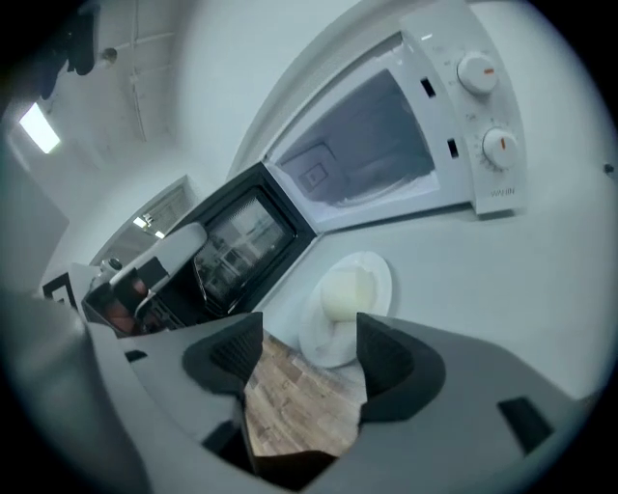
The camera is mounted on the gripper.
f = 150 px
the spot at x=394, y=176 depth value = 28cm
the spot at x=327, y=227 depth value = 36cm
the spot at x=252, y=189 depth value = 30cm
